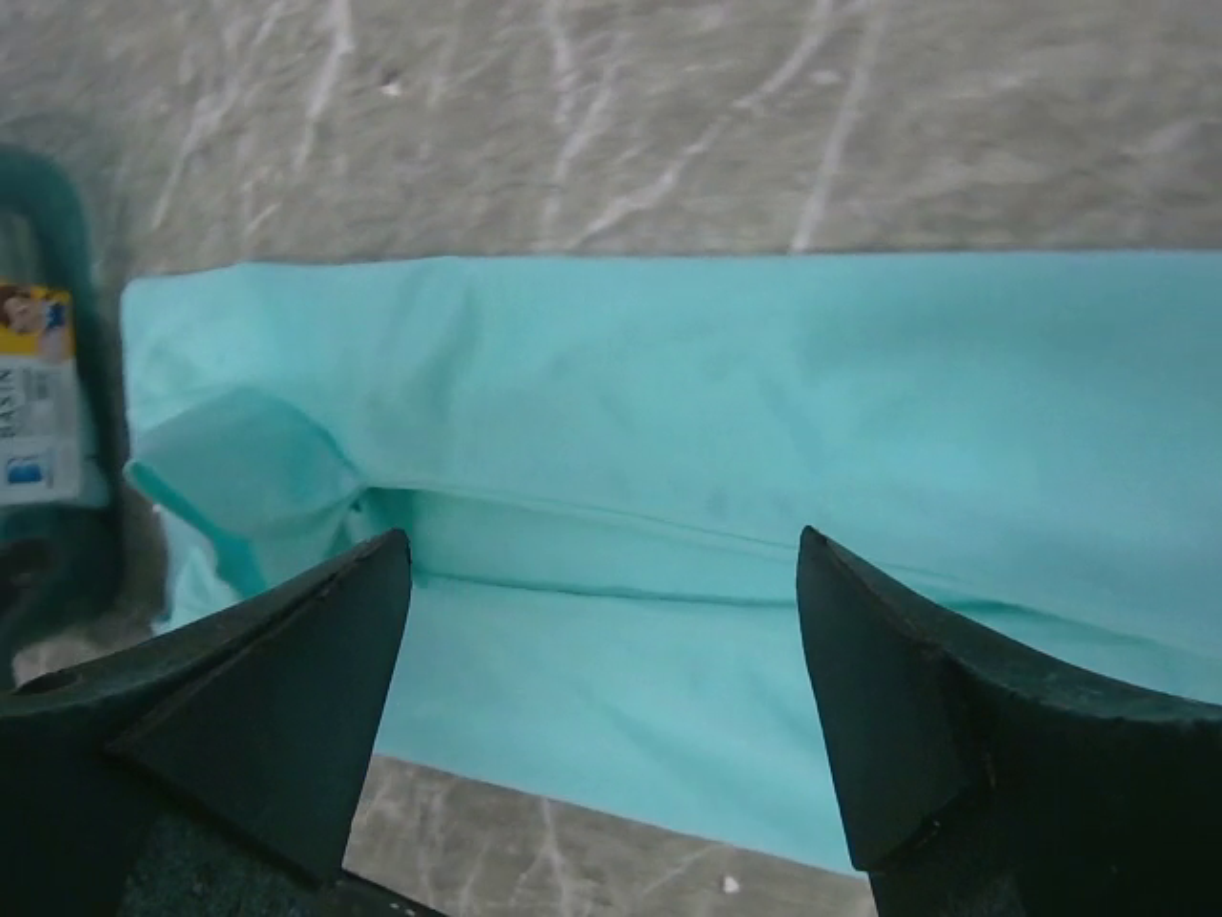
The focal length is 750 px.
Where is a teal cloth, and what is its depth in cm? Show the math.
Pixel: (604, 444)
Edges: (672, 260), (677, 828)
Span in the image = √((677 − 672)² + (828 − 260)²) = 568 px
Actual span ≈ 23.5 cm
Distance from the camera = focal length × actual span ÷ span in the image = 750 × 23.5 ÷ 568 = 31.0 cm
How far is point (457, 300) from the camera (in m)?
0.340
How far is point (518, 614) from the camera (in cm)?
34.5
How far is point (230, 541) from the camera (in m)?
0.316
